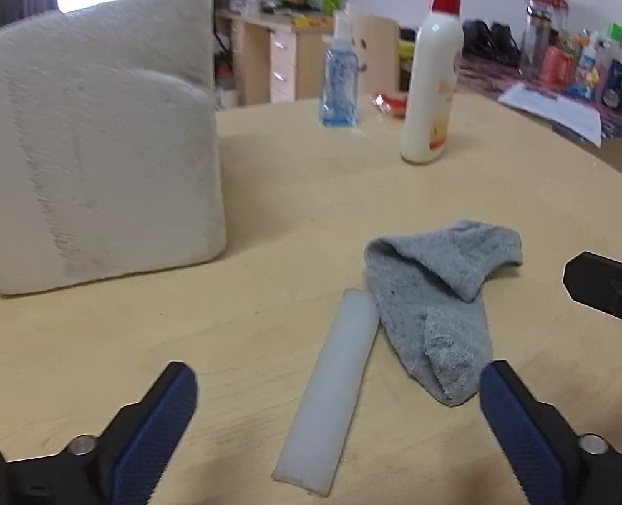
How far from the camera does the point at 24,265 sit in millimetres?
189

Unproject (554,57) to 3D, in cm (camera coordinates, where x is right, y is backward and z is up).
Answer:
(67.3, -81.6, 55.7)

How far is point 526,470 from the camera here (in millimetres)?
69

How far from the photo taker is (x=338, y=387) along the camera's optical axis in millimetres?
159

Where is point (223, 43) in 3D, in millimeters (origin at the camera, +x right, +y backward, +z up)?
(-682, -2552, 1578)

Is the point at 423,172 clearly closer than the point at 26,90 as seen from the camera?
No

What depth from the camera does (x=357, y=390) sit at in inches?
6.32

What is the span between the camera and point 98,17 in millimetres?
128

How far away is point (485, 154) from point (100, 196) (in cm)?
37.6

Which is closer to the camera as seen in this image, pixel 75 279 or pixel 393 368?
pixel 393 368

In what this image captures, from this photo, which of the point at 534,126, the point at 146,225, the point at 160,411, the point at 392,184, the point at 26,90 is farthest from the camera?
the point at 534,126

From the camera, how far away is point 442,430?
0.148 meters

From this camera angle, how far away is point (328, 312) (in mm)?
204

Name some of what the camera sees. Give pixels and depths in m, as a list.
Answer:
- white tube [328, 384]: 0.159 m
- foam box [72, 147]: 0.160 m

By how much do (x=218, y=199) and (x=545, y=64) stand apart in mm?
1078

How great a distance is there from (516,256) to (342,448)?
0.521ft

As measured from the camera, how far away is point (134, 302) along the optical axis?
0.205 m

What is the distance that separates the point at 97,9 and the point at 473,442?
253mm
